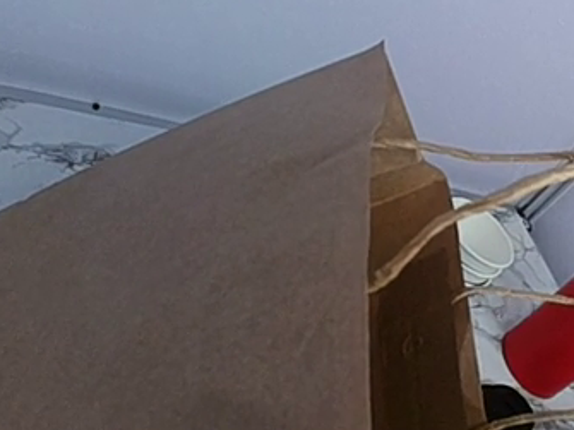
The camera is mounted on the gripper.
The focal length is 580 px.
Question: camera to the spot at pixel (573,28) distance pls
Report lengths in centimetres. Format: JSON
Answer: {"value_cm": 70.7}

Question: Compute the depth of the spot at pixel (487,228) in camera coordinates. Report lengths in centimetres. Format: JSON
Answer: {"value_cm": 56.6}

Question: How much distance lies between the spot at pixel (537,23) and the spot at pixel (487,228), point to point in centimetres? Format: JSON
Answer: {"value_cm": 32.5}

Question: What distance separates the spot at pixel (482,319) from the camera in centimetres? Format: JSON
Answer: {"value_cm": 69.7}

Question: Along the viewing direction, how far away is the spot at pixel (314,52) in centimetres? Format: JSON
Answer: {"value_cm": 66.8}

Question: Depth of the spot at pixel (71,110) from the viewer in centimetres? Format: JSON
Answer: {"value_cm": 62.6}

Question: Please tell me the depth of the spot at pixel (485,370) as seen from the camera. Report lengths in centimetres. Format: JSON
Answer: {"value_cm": 63.6}

